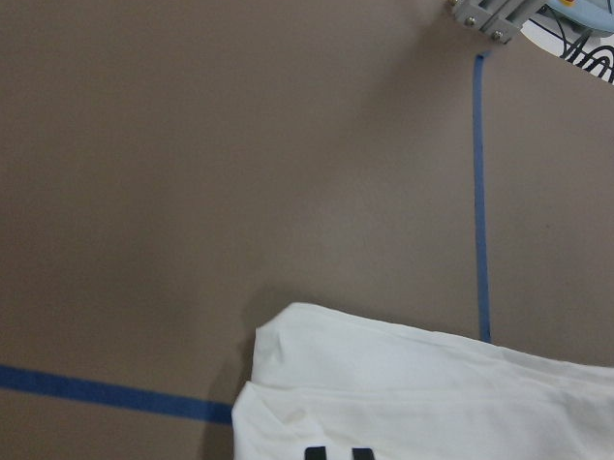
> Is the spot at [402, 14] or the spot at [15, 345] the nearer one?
The spot at [15, 345].
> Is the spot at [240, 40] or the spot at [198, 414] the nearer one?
The spot at [198, 414].
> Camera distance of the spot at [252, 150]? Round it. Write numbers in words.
Thirty-one centimetres.
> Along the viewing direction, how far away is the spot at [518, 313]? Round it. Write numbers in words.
Thirty-four centimetres.
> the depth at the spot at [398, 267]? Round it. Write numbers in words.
Thirty-two centimetres.
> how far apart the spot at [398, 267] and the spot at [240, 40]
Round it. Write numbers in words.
Twenty-one centimetres.
